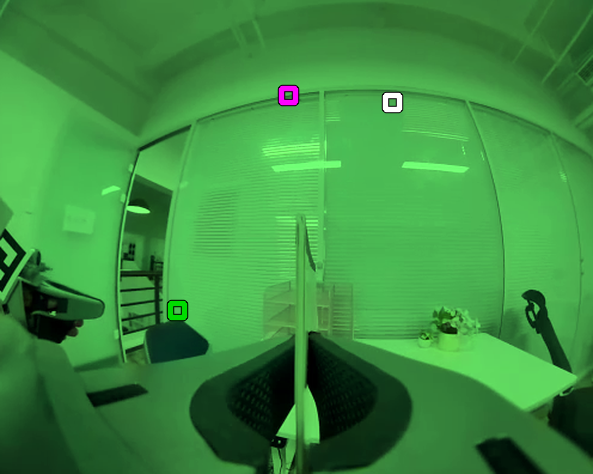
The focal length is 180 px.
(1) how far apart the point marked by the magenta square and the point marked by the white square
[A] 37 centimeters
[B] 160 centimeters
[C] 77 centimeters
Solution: C
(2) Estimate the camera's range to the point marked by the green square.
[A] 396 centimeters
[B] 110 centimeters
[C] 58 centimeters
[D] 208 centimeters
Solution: B
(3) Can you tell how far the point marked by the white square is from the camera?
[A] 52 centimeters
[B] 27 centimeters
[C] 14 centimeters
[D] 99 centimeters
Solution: D
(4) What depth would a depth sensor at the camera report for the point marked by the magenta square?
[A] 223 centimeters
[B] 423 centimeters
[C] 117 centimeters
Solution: C
